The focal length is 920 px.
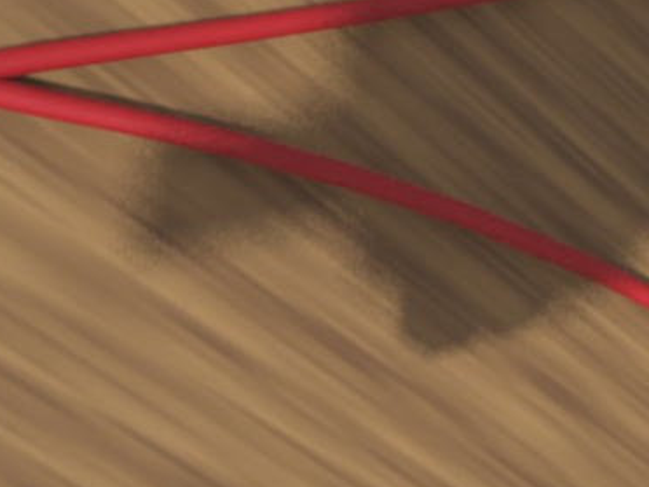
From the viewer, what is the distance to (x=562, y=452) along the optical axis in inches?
7.52

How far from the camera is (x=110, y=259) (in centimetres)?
16.7

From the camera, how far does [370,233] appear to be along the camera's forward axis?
0.595 ft

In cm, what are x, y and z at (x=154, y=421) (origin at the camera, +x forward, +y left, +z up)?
(16.7, 2.9, -3.0)

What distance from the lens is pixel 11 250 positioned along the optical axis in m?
0.16

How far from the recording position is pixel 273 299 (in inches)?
6.88

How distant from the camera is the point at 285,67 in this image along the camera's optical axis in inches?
7.01

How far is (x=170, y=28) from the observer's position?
16.8cm

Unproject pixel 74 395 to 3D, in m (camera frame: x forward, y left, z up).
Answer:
(0.164, 0.041, -0.025)

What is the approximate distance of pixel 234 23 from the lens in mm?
171

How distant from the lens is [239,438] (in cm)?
17.2

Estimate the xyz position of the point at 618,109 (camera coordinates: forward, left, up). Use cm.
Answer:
(20.1, -6.6, 3.0)
